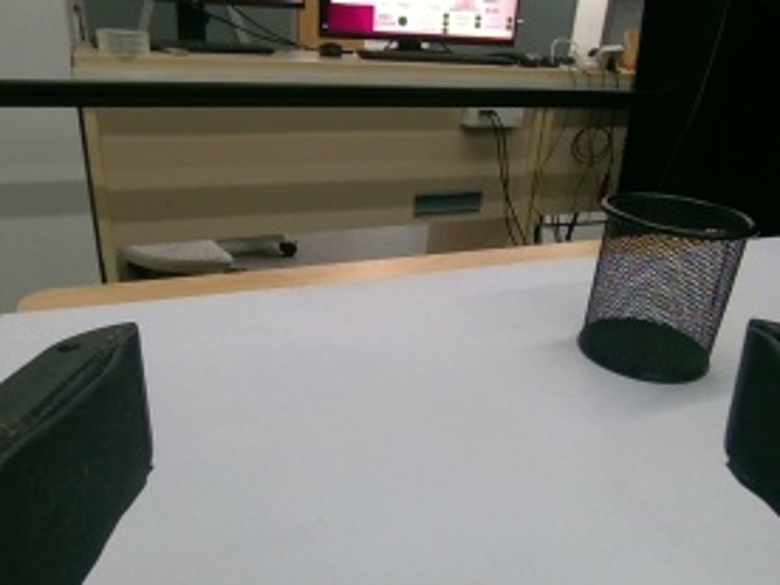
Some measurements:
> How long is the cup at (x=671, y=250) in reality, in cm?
Approximately 12.6 centimeters.
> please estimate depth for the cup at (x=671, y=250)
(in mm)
The cup at (x=671, y=250) sits about 344 millimeters away.
